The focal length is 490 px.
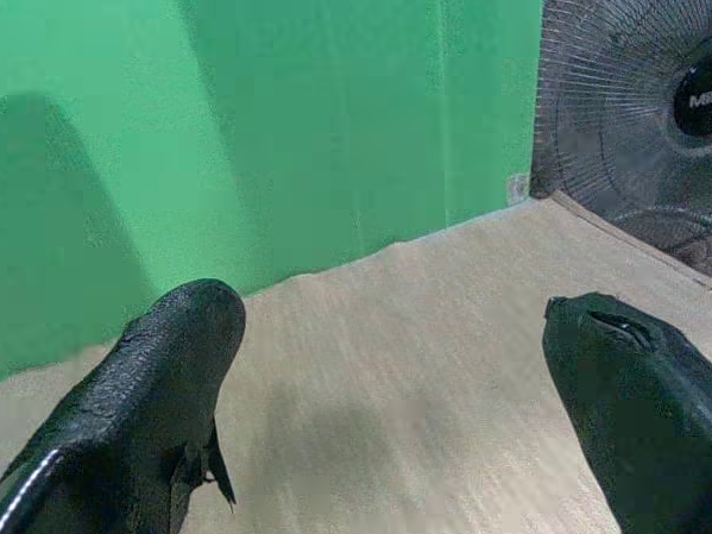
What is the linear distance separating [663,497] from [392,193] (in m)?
0.342

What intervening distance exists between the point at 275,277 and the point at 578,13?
0.430m

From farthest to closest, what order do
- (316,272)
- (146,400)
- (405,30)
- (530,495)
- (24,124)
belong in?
(316,272) > (405,30) > (24,124) > (530,495) > (146,400)

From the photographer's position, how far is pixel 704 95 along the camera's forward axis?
1.842ft

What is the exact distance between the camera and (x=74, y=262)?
0.331m

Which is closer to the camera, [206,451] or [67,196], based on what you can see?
[206,451]

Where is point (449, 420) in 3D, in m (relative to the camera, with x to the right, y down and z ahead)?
(0.052, 0.085, 0.267)

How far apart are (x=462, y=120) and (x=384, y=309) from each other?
0.166 m

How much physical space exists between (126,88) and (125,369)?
0.280 m

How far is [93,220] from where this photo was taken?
1.058ft

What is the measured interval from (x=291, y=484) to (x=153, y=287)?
0.190 metres

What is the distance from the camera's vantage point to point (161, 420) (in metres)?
0.066

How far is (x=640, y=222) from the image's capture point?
69.0 centimetres

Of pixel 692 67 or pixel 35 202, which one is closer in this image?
pixel 35 202

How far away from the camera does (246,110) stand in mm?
323

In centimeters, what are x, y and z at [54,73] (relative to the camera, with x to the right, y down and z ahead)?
(-17.4, -11.2, 27.5)

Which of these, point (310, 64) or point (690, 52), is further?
point (690, 52)

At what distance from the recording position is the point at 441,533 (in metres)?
0.218

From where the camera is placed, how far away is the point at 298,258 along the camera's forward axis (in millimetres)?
394

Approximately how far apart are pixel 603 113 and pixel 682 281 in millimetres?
310

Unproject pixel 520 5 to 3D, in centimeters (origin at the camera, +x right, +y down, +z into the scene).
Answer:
(12.2, -19.4, 35.7)

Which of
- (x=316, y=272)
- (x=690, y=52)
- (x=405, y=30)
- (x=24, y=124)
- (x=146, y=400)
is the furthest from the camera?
(x=690, y=52)

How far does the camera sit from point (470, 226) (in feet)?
1.408
